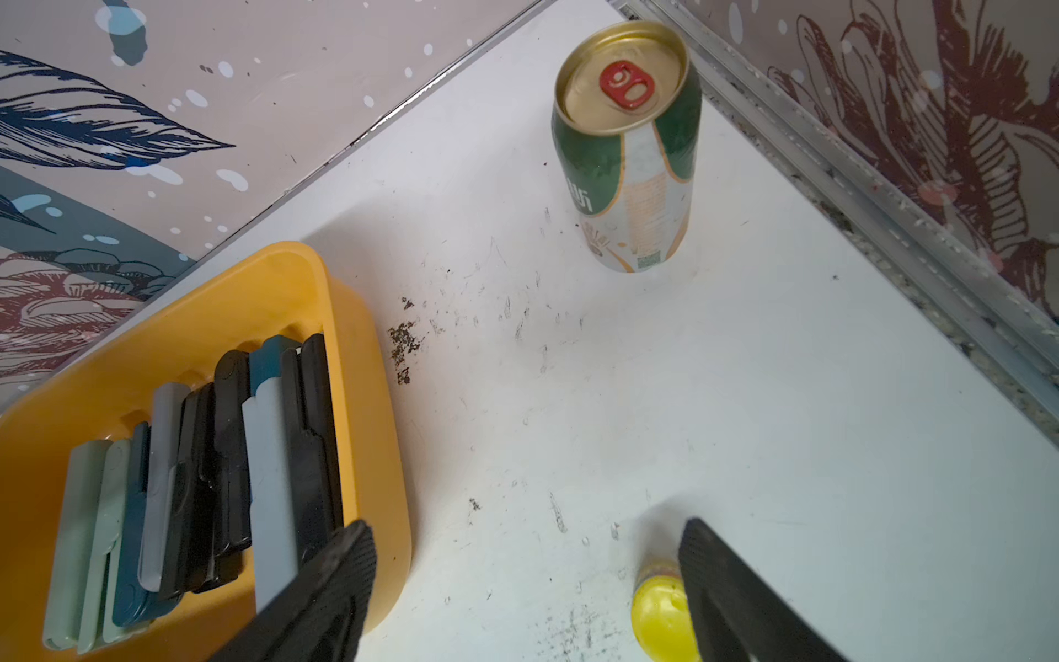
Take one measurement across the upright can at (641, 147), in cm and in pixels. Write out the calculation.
Physical size: about 6.3 cm
Edges: (552, 137), (695, 153)
Size in the image = sqrt((695 - 552)^2 + (153 - 137)^2) = 144 px
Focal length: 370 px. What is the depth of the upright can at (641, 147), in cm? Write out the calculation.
Depth = focal length * physical size / size in the image = 370 * 6.3 / 144 = 16.2 cm
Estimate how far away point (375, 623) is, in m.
0.19
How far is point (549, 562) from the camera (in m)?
0.21
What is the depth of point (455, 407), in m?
0.26
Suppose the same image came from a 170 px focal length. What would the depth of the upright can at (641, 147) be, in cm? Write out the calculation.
Depth = focal length * physical size / size in the image = 170 * 6.3 / 144 = 7.4 cm
